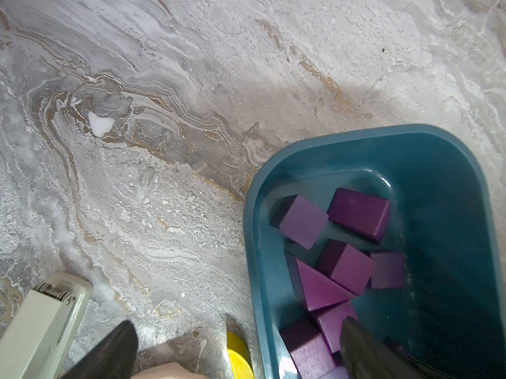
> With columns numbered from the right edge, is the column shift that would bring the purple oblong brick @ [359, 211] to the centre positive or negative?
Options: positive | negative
positive
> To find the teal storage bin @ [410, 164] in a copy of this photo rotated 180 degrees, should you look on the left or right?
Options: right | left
left
